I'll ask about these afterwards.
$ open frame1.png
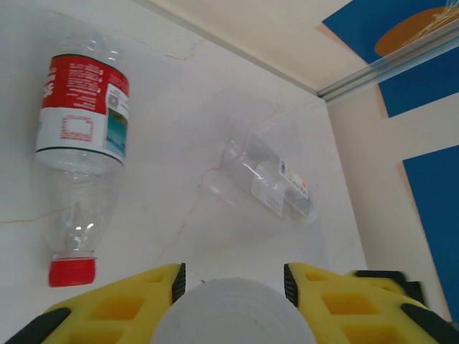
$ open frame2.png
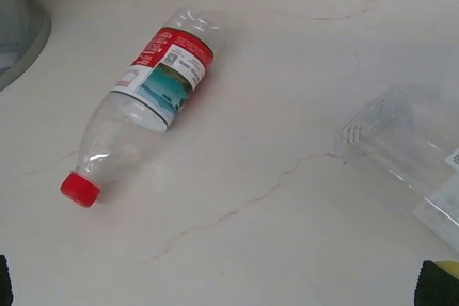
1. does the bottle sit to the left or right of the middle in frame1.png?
left
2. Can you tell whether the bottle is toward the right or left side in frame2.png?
left
